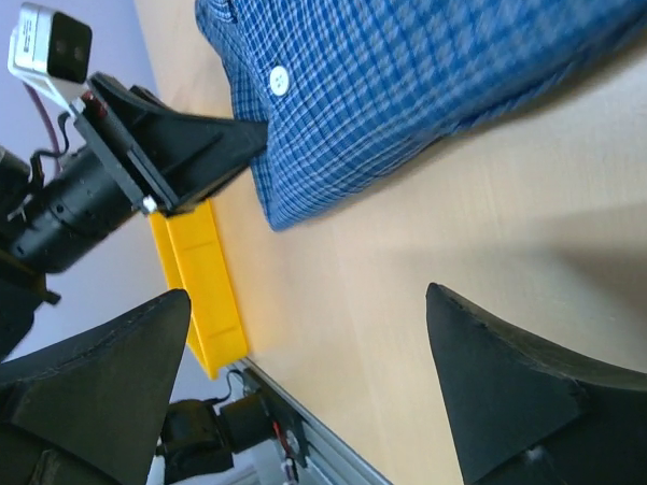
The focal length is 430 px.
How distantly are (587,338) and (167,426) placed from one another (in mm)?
489

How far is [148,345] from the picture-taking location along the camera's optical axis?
4.46 inches

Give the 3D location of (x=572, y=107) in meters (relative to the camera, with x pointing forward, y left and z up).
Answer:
(0.125, -0.073, 0.040)

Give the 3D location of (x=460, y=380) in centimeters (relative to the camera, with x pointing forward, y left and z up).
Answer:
(11.4, -3.7, -3.7)

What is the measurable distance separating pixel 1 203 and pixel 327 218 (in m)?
0.213

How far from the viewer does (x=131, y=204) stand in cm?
29.2

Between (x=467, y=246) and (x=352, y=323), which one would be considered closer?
(x=467, y=246)

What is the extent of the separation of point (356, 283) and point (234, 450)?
362mm

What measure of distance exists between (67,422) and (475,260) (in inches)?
5.85

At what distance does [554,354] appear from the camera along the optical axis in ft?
0.281

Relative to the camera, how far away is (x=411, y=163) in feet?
0.641

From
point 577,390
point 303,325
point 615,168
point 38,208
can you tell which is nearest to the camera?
point 577,390

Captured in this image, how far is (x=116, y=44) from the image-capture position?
0.733m

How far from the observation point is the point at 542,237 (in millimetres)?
144

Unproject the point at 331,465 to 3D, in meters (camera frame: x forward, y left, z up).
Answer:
(0.399, -0.007, -0.210)

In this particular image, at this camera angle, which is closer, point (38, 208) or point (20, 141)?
point (38, 208)

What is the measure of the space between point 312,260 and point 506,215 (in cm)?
18.4

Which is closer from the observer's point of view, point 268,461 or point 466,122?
point 466,122

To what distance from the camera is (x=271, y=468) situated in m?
0.640

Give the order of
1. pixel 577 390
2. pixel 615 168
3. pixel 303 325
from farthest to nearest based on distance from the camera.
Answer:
1. pixel 303 325
2. pixel 615 168
3. pixel 577 390

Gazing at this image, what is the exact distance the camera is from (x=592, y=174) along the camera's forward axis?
124mm

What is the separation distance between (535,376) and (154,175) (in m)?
0.251

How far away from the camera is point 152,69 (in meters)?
0.735
